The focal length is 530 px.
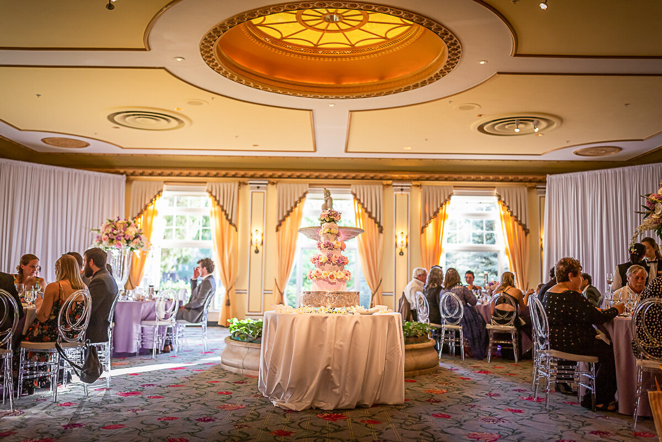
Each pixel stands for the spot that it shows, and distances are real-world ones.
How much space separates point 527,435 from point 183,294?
6147 millimetres

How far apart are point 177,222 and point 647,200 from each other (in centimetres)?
1025

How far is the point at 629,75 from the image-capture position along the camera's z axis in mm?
6387

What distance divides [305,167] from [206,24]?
6.93 m

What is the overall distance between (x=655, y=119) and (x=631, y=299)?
4.35 m

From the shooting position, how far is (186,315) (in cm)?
823

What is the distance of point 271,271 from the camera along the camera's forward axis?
12102 millimetres

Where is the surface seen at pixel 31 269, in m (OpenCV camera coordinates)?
(-3.46, 0.56, 6.11)

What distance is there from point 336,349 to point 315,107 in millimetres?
4400

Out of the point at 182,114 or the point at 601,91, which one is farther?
the point at 182,114

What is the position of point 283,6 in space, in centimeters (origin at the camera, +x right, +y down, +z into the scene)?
(-45, -204, 504)

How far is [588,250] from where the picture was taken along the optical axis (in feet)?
36.2

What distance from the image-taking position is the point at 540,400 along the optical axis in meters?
5.20

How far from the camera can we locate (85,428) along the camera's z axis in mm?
3969

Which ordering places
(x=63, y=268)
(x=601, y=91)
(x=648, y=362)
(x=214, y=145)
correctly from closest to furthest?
1. (x=648, y=362)
2. (x=63, y=268)
3. (x=601, y=91)
4. (x=214, y=145)

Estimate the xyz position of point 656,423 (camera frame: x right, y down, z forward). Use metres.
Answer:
(1.57, 0.98, 2.56)

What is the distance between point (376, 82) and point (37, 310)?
4.97m

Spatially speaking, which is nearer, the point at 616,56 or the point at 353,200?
the point at 616,56

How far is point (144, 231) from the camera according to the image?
1209cm

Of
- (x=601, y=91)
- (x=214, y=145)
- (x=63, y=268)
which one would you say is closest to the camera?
(x=63, y=268)

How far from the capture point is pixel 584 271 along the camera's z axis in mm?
11117

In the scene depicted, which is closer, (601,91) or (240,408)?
(240,408)

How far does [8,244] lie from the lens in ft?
34.0
